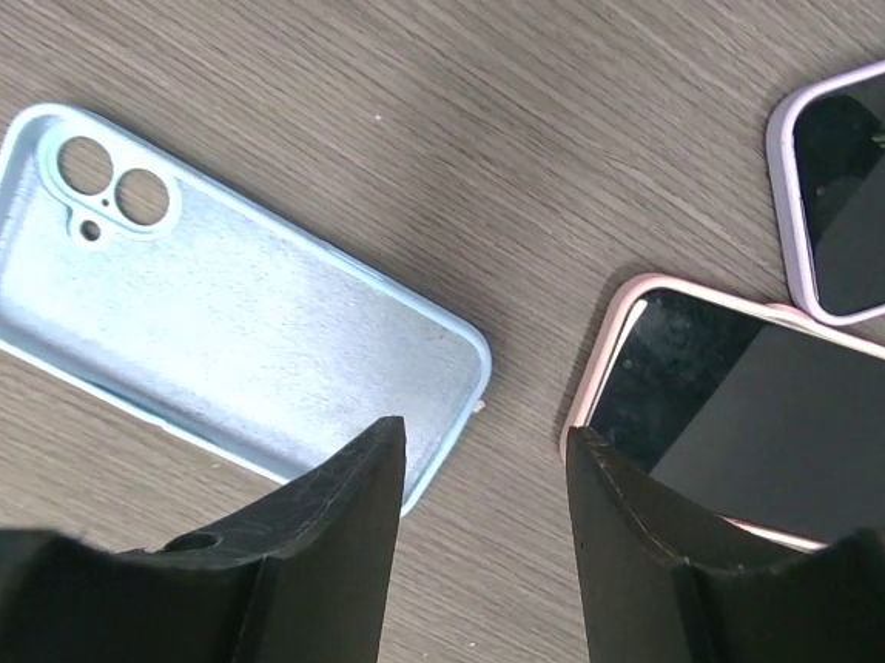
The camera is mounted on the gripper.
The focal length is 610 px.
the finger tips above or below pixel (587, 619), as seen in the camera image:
above
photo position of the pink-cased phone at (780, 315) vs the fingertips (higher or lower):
higher
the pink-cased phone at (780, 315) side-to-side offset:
9.4 cm right
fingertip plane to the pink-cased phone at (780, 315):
5.5 cm
